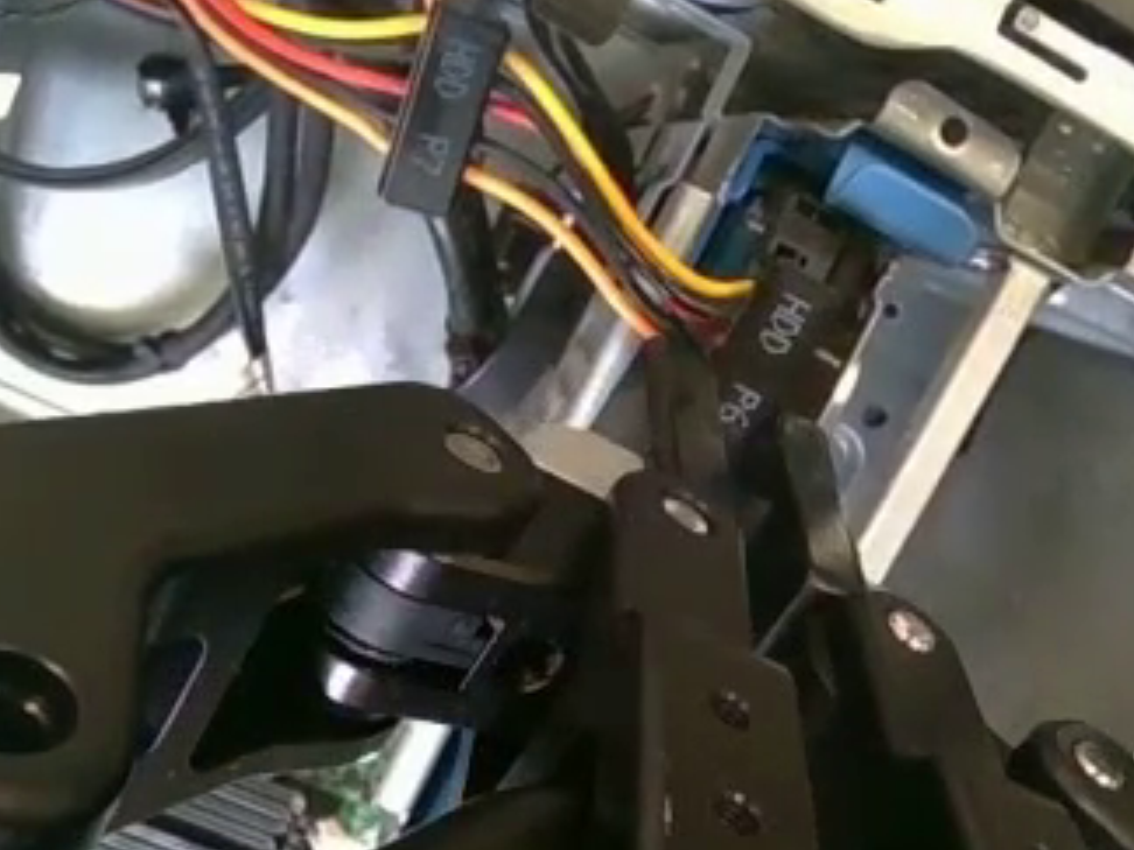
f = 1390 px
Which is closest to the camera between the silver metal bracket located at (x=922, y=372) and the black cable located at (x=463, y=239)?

the silver metal bracket

